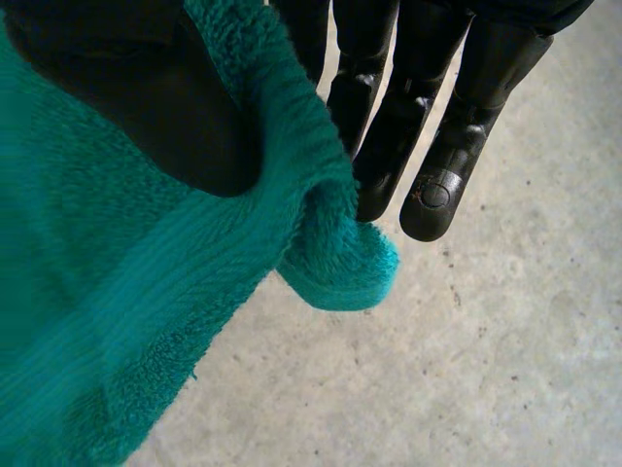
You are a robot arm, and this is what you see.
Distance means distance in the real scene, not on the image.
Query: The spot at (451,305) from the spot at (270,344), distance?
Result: 31.6 cm
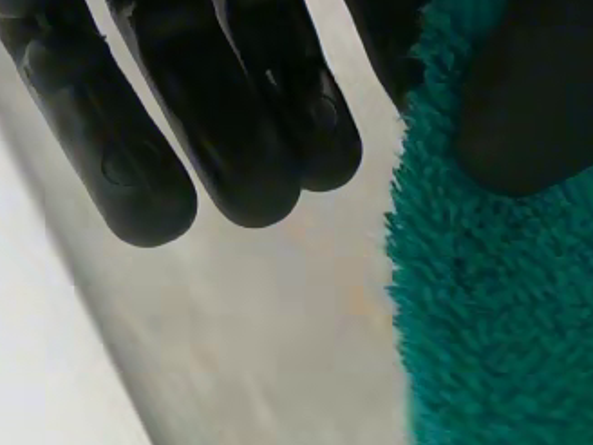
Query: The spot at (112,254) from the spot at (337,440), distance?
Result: 27.3 cm
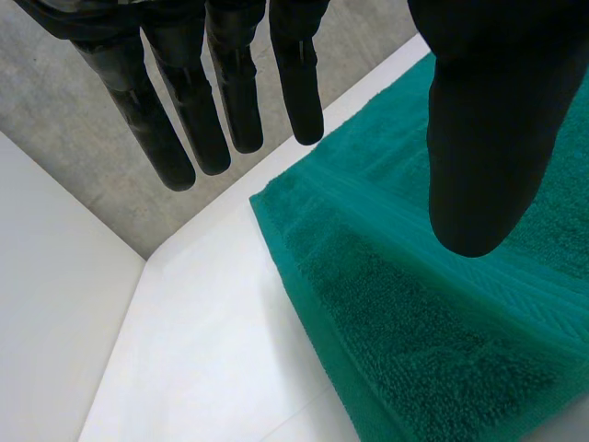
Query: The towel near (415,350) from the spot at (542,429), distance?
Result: 5.0 cm
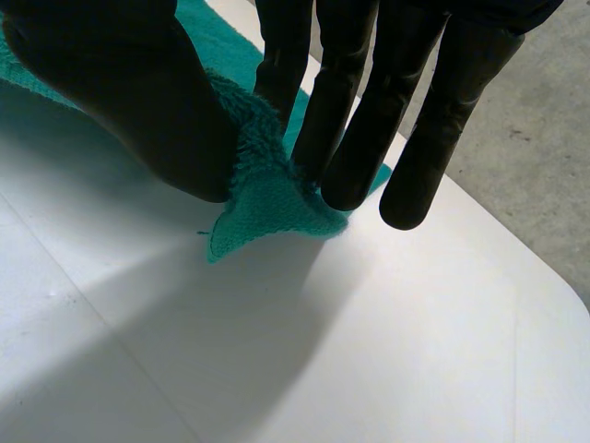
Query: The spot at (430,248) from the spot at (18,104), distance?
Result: 32.9 cm
